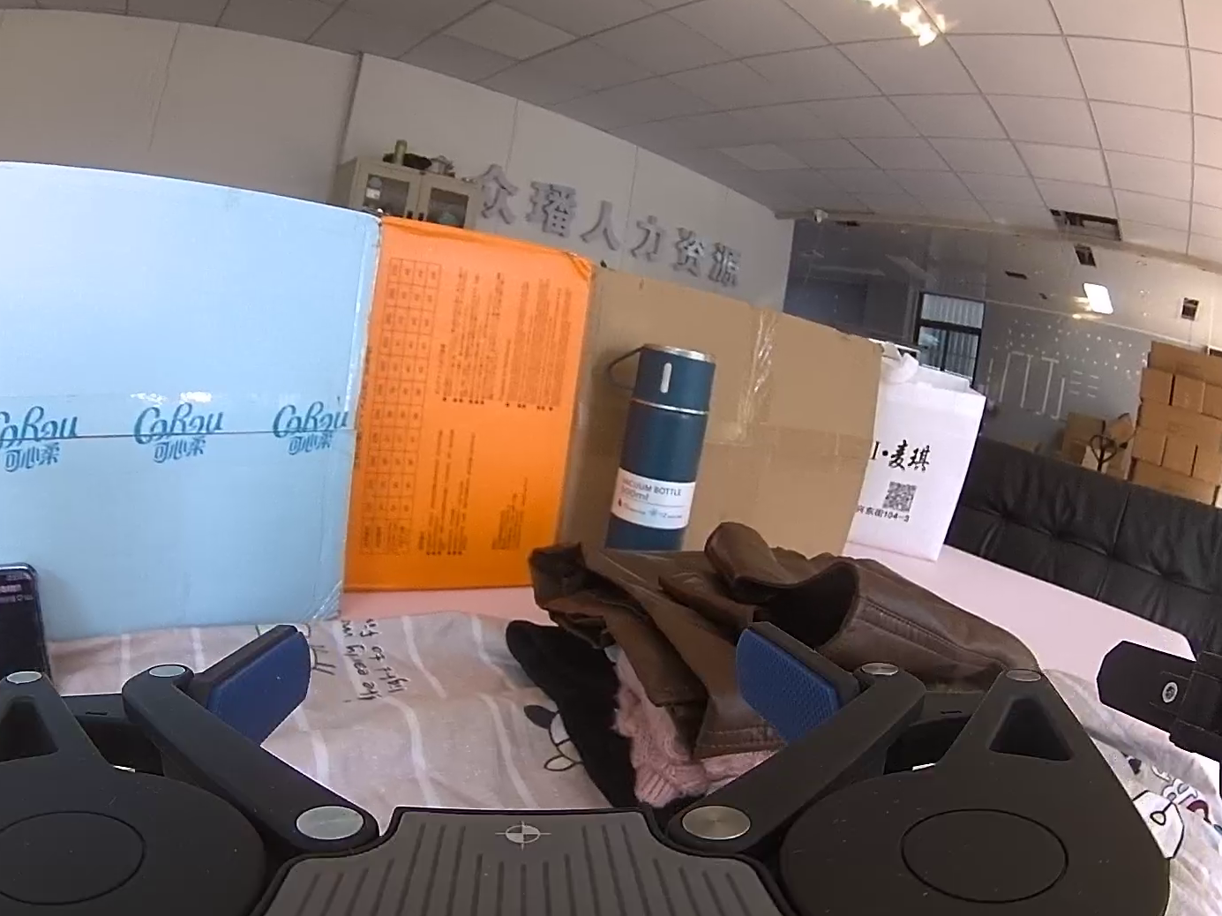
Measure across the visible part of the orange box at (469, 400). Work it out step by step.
Actual size ≈ 28.6 cm
Edge pixels: (446, 589), (489, 236)
Size in pixels = √((489 - 446)² + (589 - 236)²) = 356 px
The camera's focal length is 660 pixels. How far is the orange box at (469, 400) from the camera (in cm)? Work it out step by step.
Depth = focal length × actual size / size in pixels = 660 × 28.6 / 356 = 53.0 cm
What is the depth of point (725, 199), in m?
5.47
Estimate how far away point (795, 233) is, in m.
5.97
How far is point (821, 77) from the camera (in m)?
2.85
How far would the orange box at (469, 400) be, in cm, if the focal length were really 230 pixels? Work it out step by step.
Depth = focal length × actual size / size in pixels = 230 × 28.6 / 356 = 18.5 cm
